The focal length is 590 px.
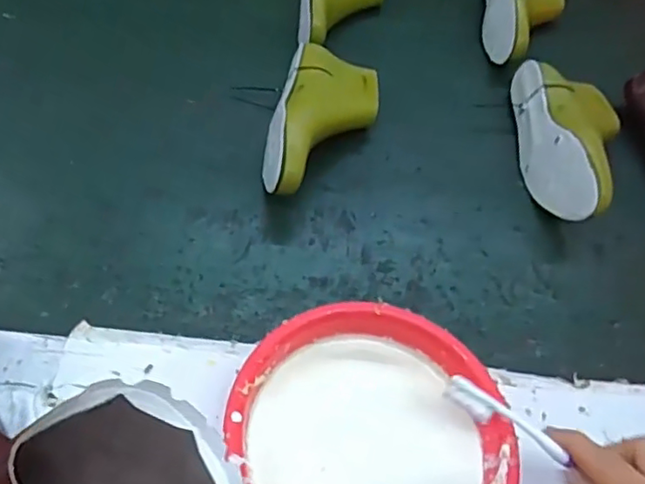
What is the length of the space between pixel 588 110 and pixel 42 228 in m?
0.625

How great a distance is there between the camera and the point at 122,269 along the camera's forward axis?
0.568m

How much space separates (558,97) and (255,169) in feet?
1.206

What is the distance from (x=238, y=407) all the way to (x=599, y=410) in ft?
1.019

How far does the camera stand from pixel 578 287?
24.64 inches

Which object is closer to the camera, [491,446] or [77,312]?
[491,446]

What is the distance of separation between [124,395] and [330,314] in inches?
8.10

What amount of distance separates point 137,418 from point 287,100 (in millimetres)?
448

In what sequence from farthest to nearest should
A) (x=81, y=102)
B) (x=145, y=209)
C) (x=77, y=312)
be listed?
1. (x=81, y=102)
2. (x=145, y=209)
3. (x=77, y=312)

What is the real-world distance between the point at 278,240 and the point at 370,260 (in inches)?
3.78

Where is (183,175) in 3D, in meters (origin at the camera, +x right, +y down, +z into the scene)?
(-0.156, -0.075, 0.650)

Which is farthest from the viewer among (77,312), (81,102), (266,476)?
(81,102)

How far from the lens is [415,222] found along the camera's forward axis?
0.641 m

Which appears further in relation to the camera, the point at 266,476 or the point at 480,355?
the point at 480,355

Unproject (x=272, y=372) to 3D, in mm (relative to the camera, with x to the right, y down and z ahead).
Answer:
(-37, 95, 427)

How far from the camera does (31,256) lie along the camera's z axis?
562mm

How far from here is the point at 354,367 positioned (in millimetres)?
451

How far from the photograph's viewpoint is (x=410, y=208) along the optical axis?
25.64 inches

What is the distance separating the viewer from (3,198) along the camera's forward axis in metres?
0.600

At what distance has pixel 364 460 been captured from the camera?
0.423m

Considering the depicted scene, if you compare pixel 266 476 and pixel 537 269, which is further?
pixel 537 269

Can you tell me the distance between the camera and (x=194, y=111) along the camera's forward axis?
722 mm

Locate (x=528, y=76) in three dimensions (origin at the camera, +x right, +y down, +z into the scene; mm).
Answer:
(251, -203, 739)
